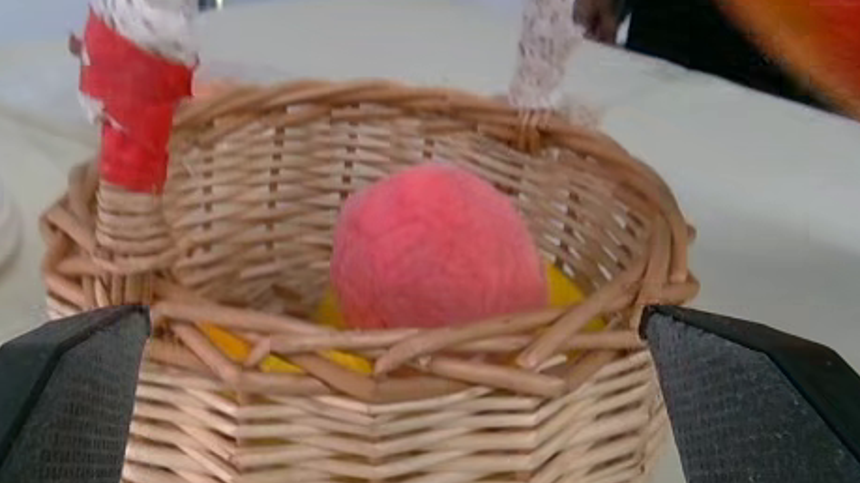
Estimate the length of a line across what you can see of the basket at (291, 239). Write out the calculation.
Real size ≈ 16.9 cm
Endpoints: (45, 239), (690, 239)
Apparent size = 690 − 45 = 645 px
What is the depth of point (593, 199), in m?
0.26
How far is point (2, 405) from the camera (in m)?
0.07
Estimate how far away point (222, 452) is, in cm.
16.6
